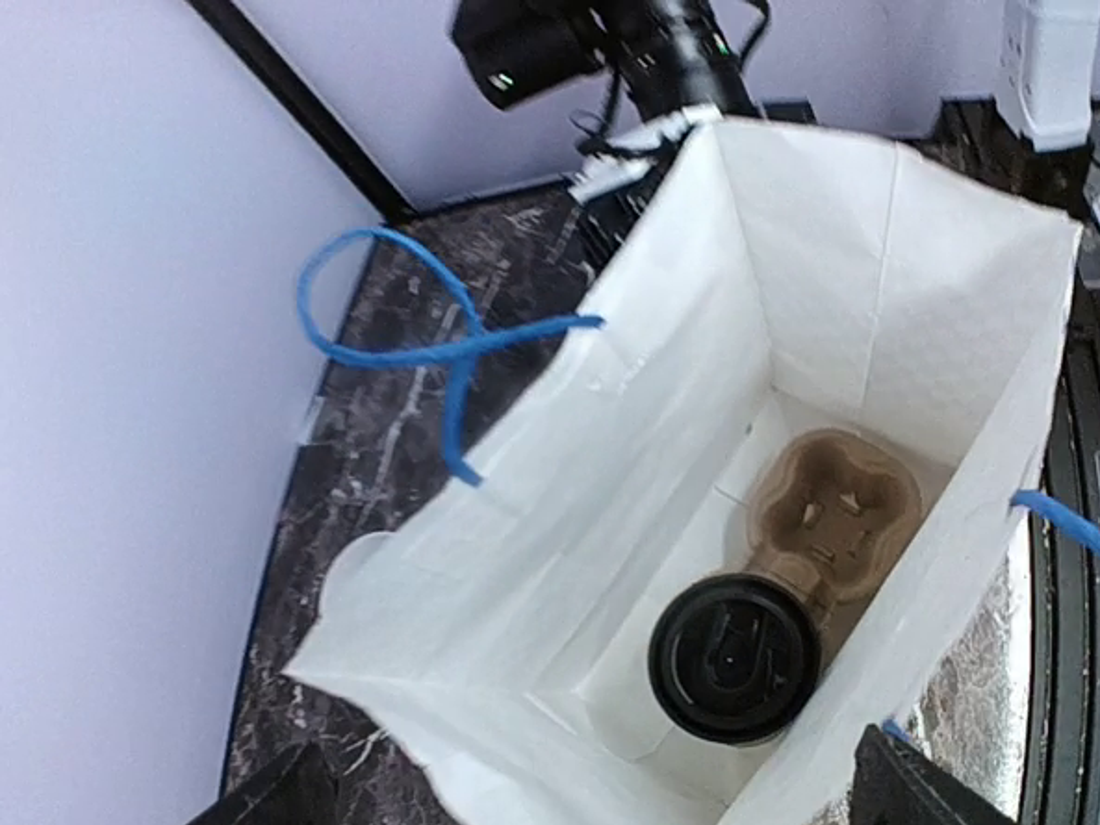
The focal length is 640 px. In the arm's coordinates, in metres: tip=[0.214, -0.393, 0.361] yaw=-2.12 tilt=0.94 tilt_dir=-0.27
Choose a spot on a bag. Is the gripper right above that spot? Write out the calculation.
Bag: at (813, 279)
Going straight down, the gripper lands at: (778, 746)
Error right in the image: about 0.063 m
Error up in the image: about 0.212 m
Image right, in the arm's axes = (cos(yaw), sin(yaw)) = (cos(-2.12), sin(-2.12)) = (-0.522, -0.853)
Image up, in the arm's axes = (-sin(yaw), cos(yaw)) = (0.853, -0.522)
Move = error right * image right + error up * image up = 0.063 * (-0.522, -0.853) + 0.212 * (0.853, -0.522) = (0.148, -0.164) m
New position = tip + move = (0.214, -0.393) + (0.148, -0.164) = (0.362, -0.557) m
Length of the move = sqrt(0.148^2 + (-0.164)^2) = 0.221 m
Lined up (within 0.02 m)? 0.221 >= 0.02, so no
